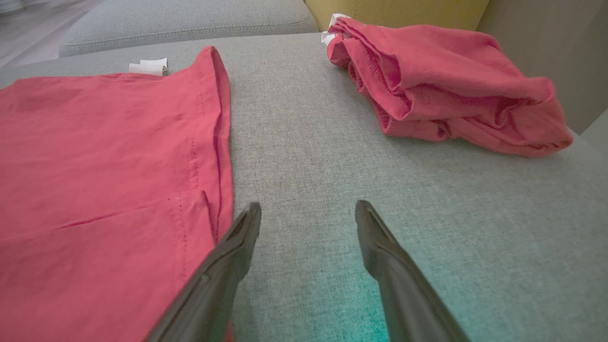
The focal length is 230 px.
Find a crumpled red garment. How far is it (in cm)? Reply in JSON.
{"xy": [451, 109], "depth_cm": 13.8}
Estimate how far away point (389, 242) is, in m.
0.081
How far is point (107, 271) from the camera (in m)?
0.097
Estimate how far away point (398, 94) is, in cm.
14.4
